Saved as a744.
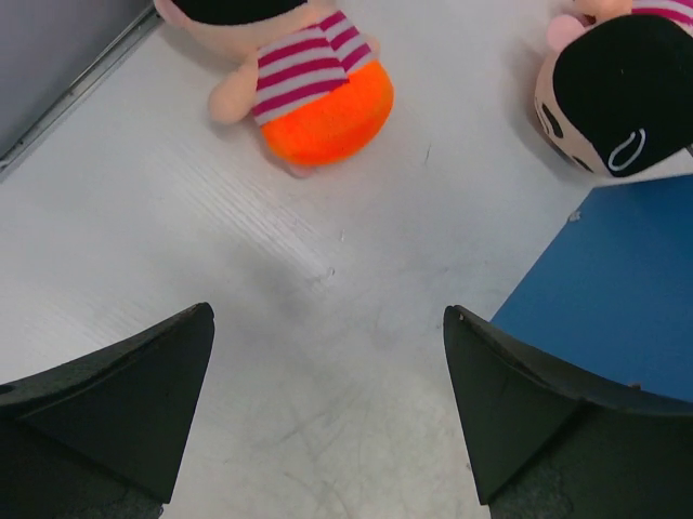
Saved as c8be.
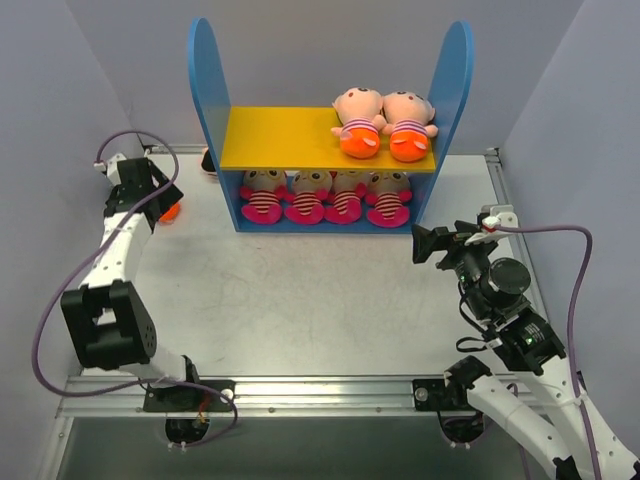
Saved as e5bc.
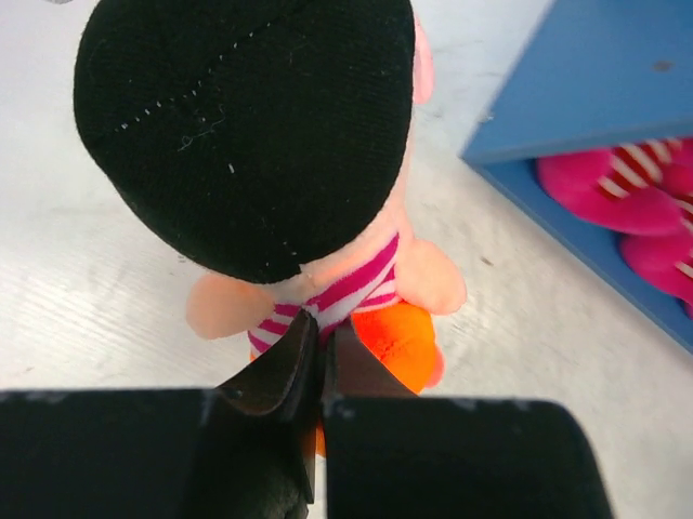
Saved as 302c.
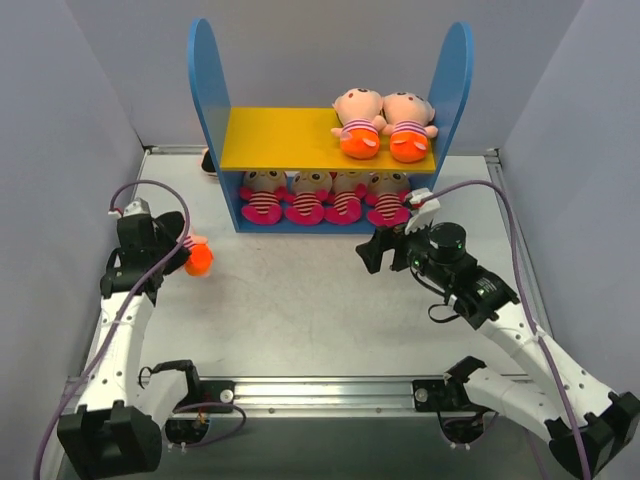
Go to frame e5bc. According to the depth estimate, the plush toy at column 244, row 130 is 94 millimetres from the camera.
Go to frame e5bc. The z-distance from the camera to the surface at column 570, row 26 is 293 millimetres.
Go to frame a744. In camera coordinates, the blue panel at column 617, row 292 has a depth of 266 millimetres.
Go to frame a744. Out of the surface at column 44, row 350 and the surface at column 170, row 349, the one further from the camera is the surface at column 44, row 350.
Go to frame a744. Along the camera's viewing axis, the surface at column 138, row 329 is 279 millimetres out.
